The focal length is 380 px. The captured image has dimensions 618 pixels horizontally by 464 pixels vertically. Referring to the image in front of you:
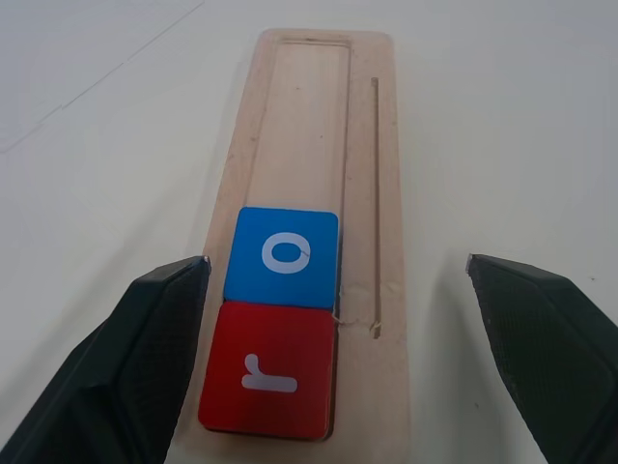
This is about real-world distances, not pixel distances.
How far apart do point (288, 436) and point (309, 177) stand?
0.073 m

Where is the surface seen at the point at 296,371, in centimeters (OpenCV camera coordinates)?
(-0.3, 3.1, 8.5)

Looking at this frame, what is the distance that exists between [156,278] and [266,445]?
4.2 cm

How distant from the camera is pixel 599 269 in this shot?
0.119 metres

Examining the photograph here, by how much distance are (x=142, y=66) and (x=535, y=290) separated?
17.7 cm

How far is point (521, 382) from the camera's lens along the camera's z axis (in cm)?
7.7

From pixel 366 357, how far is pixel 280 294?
0.025 meters

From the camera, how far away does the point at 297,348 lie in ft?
0.285

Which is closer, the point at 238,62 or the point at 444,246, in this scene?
the point at 444,246

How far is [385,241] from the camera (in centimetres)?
10.6

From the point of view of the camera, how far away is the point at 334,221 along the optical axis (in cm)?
10.2

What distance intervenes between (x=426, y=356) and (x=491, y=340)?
22 mm

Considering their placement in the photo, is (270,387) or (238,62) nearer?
(270,387)

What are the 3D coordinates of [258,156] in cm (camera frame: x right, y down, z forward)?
(-1.7, -2.5, 12.5)

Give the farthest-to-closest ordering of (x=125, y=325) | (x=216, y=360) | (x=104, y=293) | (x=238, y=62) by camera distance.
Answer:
(x=238, y=62) → (x=104, y=293) → (x=216, y=360) → (x=125, y=325)

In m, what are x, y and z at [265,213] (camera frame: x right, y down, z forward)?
(-0.012, -0.005, 0.105)

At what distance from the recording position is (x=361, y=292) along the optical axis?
9.9cm

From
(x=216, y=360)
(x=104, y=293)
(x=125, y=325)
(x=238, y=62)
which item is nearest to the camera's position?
(x=125, y=325)

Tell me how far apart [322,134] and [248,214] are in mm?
42

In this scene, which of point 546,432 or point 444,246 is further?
point 444,246

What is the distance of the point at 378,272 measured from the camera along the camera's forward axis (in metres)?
0.101

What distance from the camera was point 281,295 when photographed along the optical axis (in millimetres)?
93

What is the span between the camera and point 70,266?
121mm
